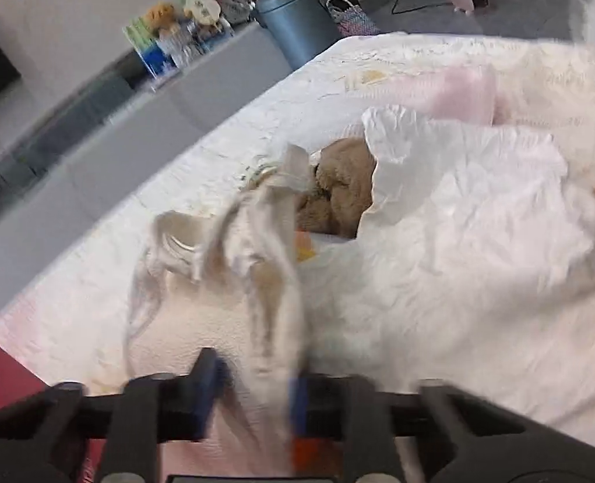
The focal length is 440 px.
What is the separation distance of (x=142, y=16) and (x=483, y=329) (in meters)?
1.848

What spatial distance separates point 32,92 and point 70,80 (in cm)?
16.4

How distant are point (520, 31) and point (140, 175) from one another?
149.9cm

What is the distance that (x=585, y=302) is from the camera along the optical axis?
0.426ft

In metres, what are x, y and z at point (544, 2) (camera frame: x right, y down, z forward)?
(1.032, -0.976, 1.385)

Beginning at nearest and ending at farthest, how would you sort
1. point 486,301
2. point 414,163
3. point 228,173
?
point 486,301, point 414,163, point 228,173

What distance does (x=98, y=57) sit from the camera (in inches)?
60.37

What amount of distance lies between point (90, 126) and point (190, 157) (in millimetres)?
1370

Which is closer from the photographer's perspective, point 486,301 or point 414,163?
point 486,301

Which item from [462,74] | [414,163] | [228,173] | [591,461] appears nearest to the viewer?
[591,461]

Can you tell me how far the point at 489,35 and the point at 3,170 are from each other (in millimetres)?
1948

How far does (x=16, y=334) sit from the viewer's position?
425 mm

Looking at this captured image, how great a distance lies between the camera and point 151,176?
5.212 ft

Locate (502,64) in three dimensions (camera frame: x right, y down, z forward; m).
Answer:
(0.188, -0.159, 0.342)

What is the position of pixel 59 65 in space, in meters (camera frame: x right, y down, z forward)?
(-0.929, -0.716, 1.460)

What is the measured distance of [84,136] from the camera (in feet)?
5.271

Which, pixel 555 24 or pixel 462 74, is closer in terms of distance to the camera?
pixel 462 74

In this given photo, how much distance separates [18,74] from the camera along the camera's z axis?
1320 millimetres

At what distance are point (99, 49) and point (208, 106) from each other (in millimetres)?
530

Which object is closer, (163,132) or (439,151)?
(439,151)

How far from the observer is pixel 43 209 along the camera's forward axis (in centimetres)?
141.8

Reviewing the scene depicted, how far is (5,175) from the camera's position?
149.1 centimetres

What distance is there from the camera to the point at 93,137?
1.518m
